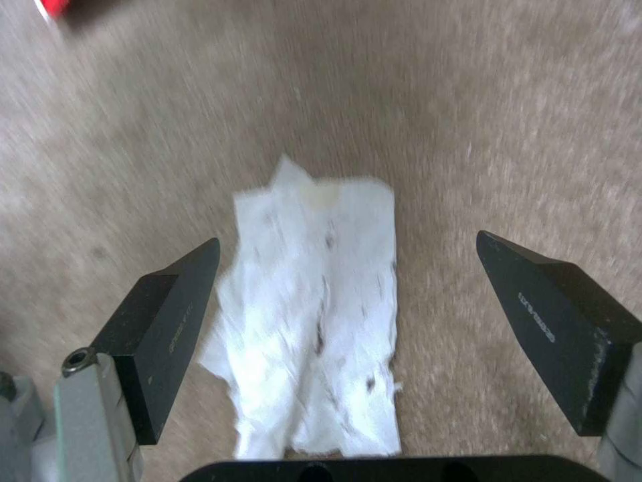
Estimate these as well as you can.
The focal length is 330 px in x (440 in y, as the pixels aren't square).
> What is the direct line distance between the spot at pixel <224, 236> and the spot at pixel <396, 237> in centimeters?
Approximately 12.1 cm.
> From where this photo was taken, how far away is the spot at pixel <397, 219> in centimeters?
Approximately 22.2 cm.
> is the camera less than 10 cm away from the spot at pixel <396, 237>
No.
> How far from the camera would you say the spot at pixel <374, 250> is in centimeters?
Approximately 21.6 cm.
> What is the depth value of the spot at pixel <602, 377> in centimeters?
Approximately 7.5 cm.
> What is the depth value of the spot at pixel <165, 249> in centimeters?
Approximately 24.1 cm.
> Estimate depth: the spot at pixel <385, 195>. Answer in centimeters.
Approximately 22.7 cm.
